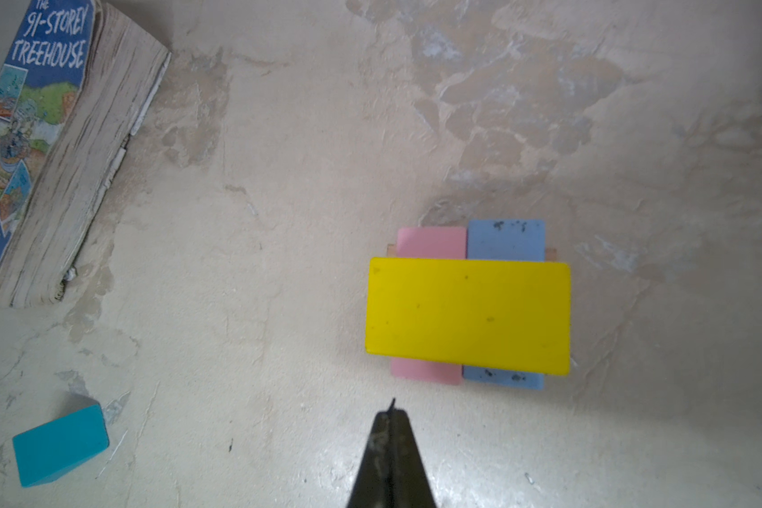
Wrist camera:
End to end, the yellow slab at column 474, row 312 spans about 6.0cm.
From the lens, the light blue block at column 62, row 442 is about 19.1cm away.
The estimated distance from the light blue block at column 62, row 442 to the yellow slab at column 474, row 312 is 27.0cm.
